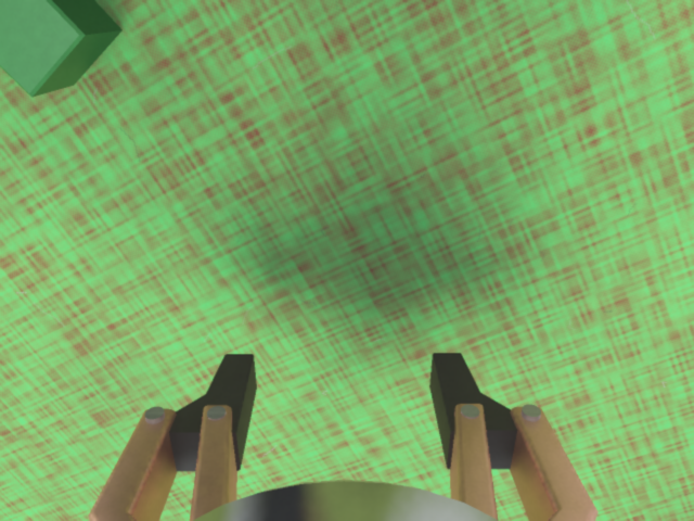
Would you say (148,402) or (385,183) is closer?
(385,183)

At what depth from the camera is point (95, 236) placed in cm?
20.3

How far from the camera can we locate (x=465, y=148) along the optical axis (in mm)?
180

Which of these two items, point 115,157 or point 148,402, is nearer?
point 115,157

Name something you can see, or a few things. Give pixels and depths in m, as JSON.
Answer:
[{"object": "block", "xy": [52, 41], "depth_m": 0.151}]

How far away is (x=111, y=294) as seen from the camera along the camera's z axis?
0.21 m

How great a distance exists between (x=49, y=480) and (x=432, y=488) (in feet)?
0.57

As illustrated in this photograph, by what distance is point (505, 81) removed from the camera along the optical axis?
0.17 meters

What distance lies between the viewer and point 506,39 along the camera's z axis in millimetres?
166

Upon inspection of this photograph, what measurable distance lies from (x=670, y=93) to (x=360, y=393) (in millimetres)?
149

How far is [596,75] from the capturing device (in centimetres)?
16.8

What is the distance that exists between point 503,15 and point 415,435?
6.29 inches

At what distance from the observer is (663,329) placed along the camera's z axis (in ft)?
0.67

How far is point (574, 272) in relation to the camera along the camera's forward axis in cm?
19.6

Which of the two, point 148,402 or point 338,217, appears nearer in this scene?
point 338,217

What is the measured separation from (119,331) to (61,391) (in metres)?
0.04

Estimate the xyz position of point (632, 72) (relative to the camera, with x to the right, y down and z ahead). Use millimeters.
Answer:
(85, -56, 167)

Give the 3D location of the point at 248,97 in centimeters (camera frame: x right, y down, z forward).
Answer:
(-3.1, -5.2, 17.8)
